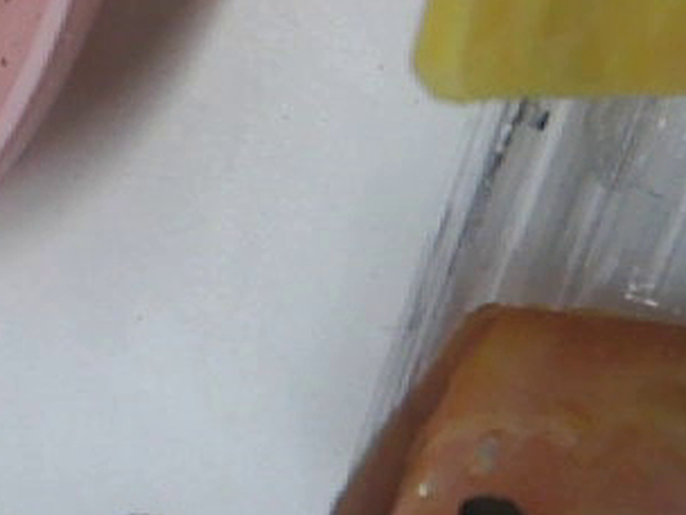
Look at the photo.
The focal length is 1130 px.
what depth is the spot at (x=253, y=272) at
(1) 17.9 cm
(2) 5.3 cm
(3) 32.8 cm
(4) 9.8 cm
1
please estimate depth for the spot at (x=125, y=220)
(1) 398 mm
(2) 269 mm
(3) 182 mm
3
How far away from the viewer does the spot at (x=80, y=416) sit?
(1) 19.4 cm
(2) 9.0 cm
1
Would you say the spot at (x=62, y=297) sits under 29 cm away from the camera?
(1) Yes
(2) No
1
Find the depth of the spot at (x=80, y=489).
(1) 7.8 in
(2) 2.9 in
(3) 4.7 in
1
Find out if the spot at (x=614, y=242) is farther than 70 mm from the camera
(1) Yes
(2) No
1
